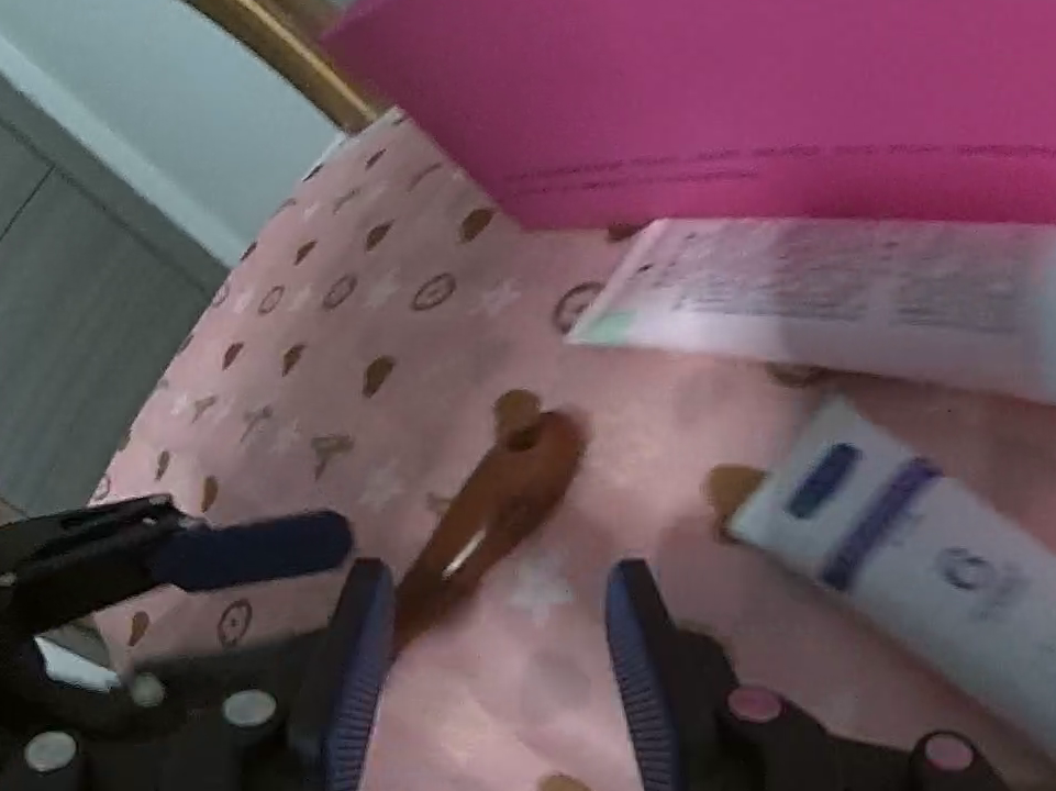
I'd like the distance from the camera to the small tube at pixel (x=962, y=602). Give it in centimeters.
8.3 centimeters
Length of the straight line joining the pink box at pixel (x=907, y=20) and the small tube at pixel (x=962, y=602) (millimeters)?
101 millimeters
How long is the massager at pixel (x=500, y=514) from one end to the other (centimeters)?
6.8 centimeters
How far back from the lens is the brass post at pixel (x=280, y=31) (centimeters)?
42.0 centimeters
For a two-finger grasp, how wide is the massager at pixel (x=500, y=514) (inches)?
0.9 inches
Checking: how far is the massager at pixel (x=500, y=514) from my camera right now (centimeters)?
16.7 centimeters
